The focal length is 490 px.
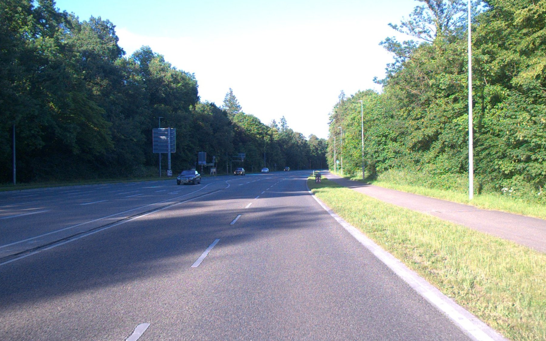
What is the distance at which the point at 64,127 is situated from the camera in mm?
44736

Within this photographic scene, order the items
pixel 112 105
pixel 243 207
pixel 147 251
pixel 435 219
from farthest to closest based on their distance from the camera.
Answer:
pixel 112 105
pixel 243 207
pixel 435 219
pixel 147 251

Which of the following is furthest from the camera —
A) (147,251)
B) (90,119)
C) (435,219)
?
(90,119)

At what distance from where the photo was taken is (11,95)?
23848 millimetres

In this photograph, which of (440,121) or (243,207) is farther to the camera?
(440,121)

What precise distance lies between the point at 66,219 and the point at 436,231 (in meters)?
10.9

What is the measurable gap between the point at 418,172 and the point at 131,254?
2740cm

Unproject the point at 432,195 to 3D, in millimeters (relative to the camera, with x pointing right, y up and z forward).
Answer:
(8240, -1230, 24990)

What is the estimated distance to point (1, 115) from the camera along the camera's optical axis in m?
25.6

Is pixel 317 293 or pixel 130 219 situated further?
pixel 130 219

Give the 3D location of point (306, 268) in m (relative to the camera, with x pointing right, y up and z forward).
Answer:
(0.53, -1.50, 7.73)

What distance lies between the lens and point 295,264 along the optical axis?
810 centimetres

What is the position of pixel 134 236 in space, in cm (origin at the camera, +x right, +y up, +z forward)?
(-324, -147, 1141)

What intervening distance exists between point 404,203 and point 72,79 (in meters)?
31.8

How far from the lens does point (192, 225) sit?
13646 mm

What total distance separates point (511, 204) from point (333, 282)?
12.5 meters

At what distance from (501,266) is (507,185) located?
12.9 m

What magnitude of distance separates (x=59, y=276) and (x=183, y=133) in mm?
68813

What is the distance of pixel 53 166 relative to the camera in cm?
4651

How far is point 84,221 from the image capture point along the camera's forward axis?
1445 cm

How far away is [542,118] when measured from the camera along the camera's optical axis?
15496mm

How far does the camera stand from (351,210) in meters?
18.2

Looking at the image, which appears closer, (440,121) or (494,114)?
(494,114)
